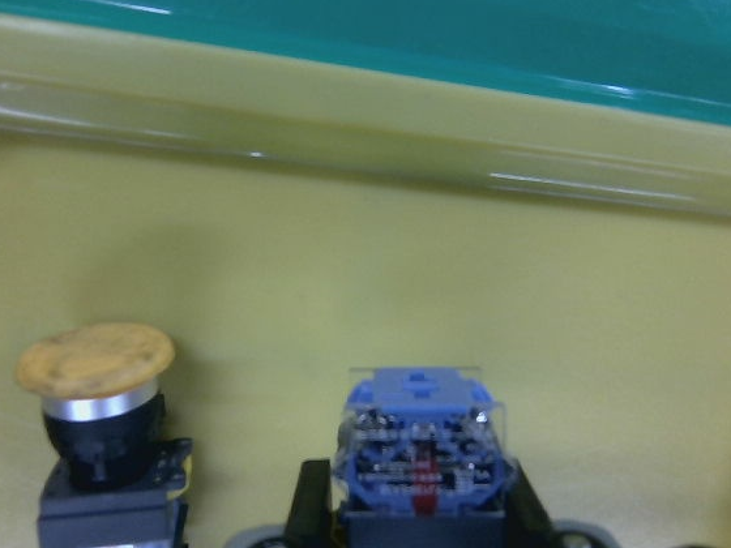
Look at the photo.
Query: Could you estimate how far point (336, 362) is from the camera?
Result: 20.2 centimetres.
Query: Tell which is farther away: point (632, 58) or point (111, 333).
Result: Point (632, 58) is the more distant one.
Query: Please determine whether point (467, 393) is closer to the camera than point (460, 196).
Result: Yes.
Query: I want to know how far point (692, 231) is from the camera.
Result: Depth: 21.8 centimetres.
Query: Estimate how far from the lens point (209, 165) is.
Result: 18.3 centimetres from the camera.
